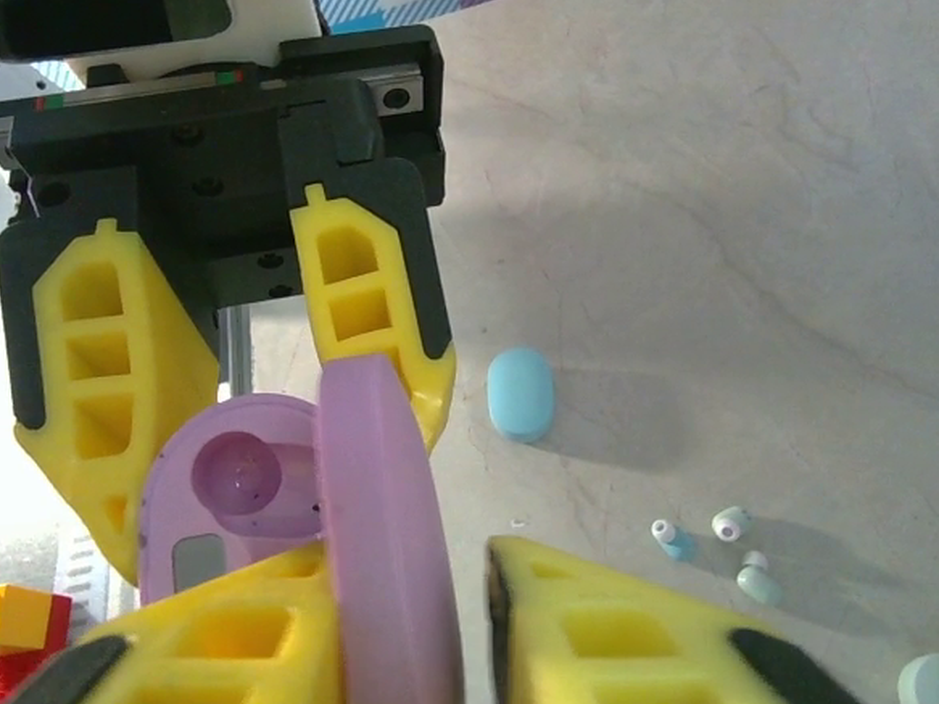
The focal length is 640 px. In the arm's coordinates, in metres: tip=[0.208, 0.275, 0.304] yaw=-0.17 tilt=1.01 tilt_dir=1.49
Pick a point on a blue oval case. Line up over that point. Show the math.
Blue oval case: pixel (519, 393)
Where the gripper would land: (426, 569)
Gap right in the image ≈ 0.020 m
Gap up in the image ≈ 0.154 m
Image right, in the arm's axes = (cos(yaw), sin(yaw)) = (cos(-0.17), sin(-0.17)) = (0.986, -0.169)
Image up, in the arm's axes = (-sin(yaw), cos(yaw)) = (0.169, 0.986)
Move = gap right × image right + gap up × image up = 0.020 × (0.986, -0.169) + 0.154 × (0.169, 0.986) = (0.046, 0.148) m
Target = tip + move = (0.208, 0.275) + (0.046, 0.148) = (0.254, 0.423) m
Length of the move = √(0.046² + 0.148²) = 0.155 m
Lined up before the move (within 0.02 m)? 0.155 ≥ 0.02, so no
